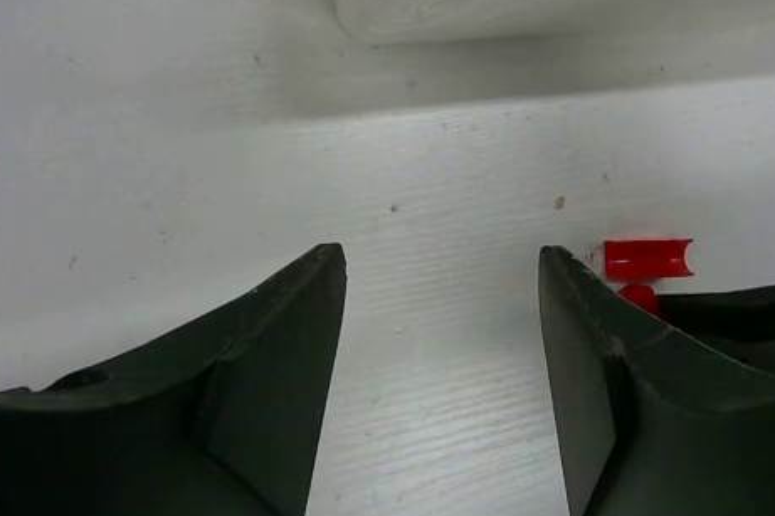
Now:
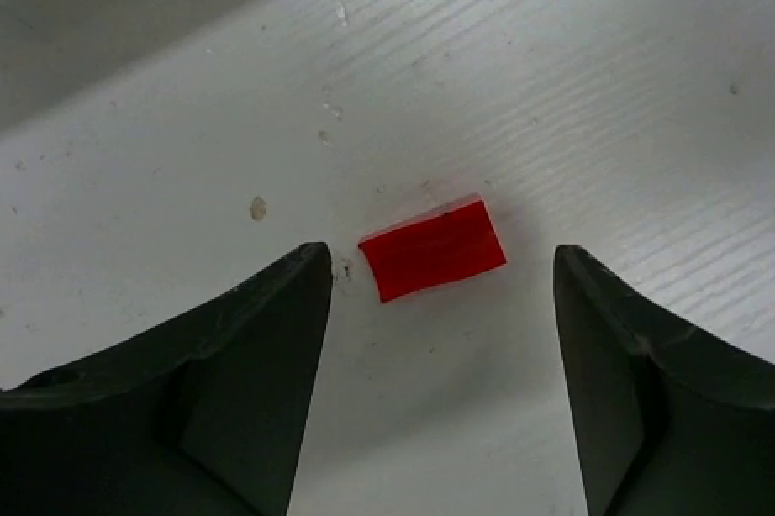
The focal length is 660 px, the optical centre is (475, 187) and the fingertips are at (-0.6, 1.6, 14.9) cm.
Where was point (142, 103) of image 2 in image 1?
[521, 120]
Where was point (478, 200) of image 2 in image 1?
[689, 239]
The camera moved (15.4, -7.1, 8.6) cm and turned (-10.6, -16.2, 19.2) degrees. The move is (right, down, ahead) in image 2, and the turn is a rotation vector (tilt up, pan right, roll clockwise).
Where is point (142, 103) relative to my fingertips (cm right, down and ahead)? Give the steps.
Match in image 1: (521, 120)
Lens distortion: small
With the camera's turn undone = (521, 120) rotated by (10.6, 16.2, -19.2) degrees = (671, -59)
Disparity in x = 671 - 142 = 529 px
Pixels from centre = 671 - 475 = 196 px
Depth = (focal length * move right - pixels from centre * move ahead) / disparity = (660 * 15.4 - 196 * 8.6) / 529 = (10164 - 1685.6) / 529 = 8478.4 / 529 = 16.0 cm
Right of the camera = (x - centre x) * depth / focal length = (142 - 475) * 16.0 / 660 = -8.1 cm
Down from the camera = (y - centre y) * depth / focal length = (103 - 187) * 16.0 / 660 = -2.0 cm
From the fingertips = (right, down, depth) - fingertips = (-8.1, -2.0, 16.0) - (-0.6, 1.6, 14.9) = (-7.5, -3.6, 1.1) cm
If I closed now, would that point be between the fingertips? no
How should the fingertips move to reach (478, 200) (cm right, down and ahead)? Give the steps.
Match in image 1: (689, 239)
Lens distortion: small
With the camera's turn undone = (689, 239) rotated by (10.6, 16.2, -19.2) degrees = (909, -4)
Disparity in x = 909 - 478 = 431 px
Pixels from centre = 909 - 475 = 434 px
Depth = (focal length * move right - pixels from centre * move ahead) / disparity = (660 * 15.4 - 434 * 8.6) / 431 = (10164 - 3732.4) / 431 = 6431.6 / 431 = 14.9 cm
Right of the camera = (x - centre x) * depth / focal length = (478 - 475) * 14.9 / 660 = 0.1 cm
Down from the camera = (y - centre y) * depth / focal length = (200 - 187) * 14.9 / 660 = 0.3 cm
From the fingertips = (right, down, depth) - fingertips = (0.1, 0.3, 14.9) - (-0.6, 1.6, 14.9) = (0.7, -1.3, 0.0) cm
If I closed now, would that point be between the fingertips? maybe
